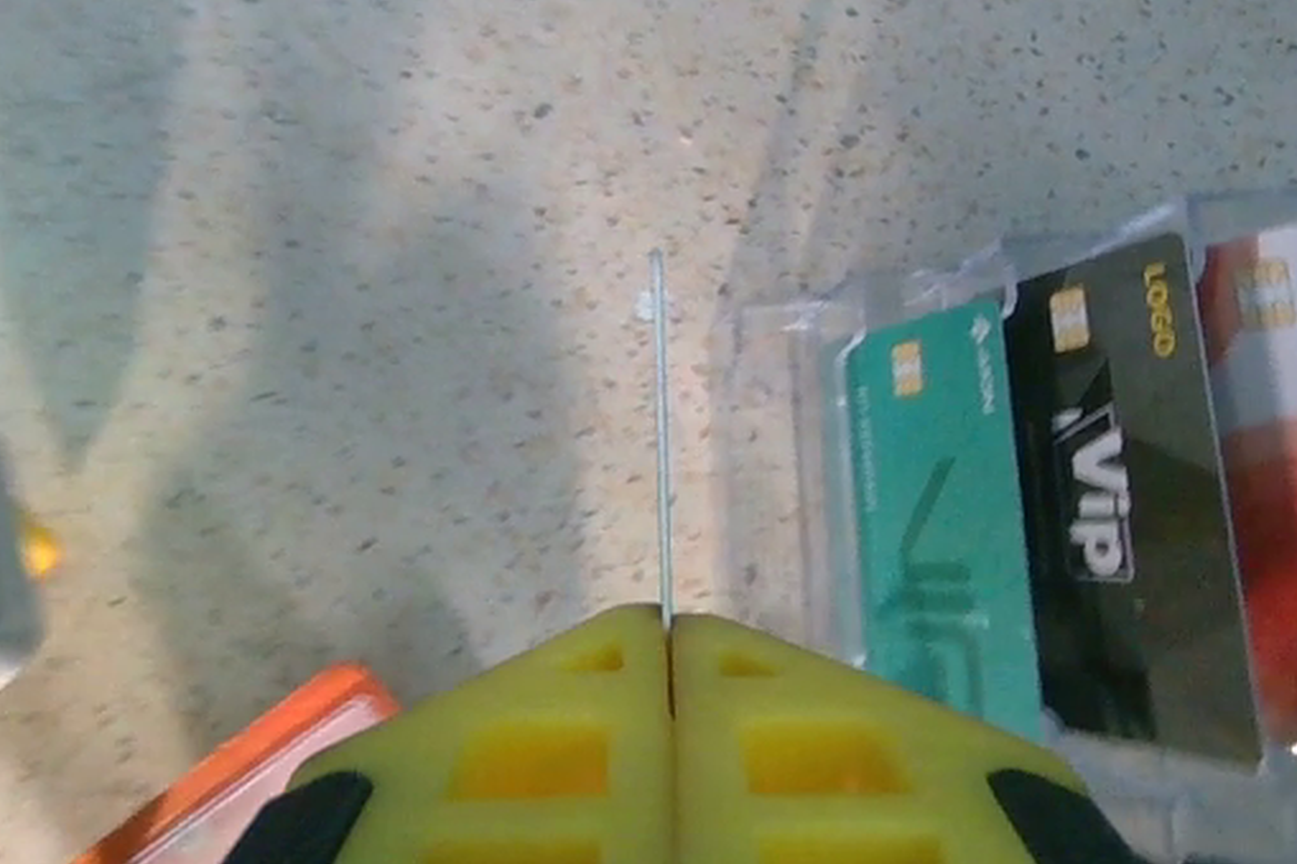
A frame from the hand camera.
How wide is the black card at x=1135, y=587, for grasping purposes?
Probably around 3.6 centimeters.
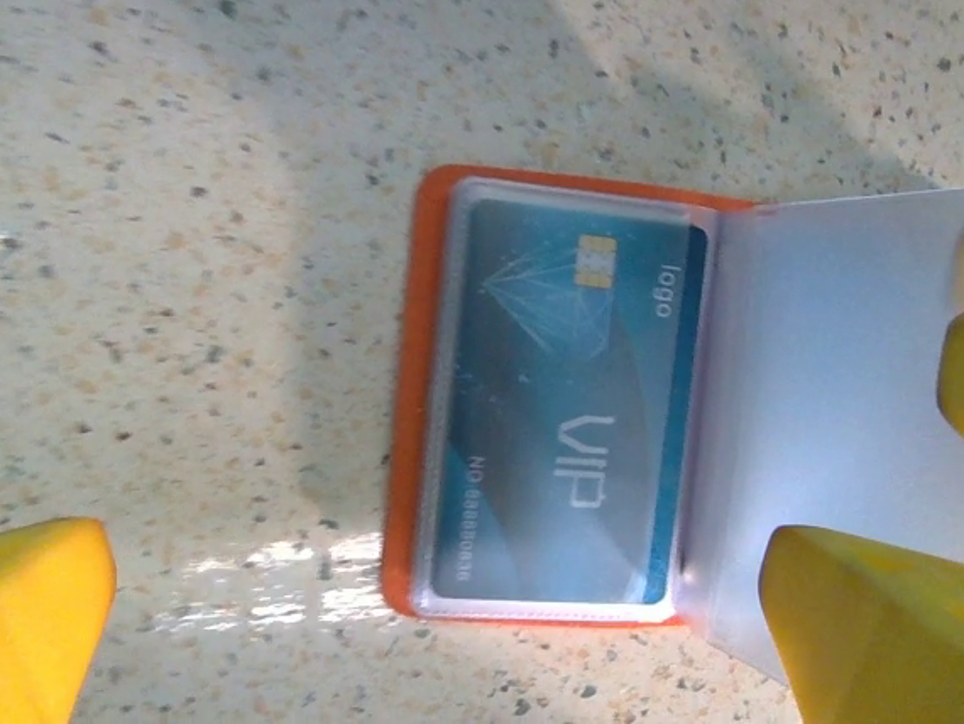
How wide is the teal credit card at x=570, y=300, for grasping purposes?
Probably around 5.6 centimeters.
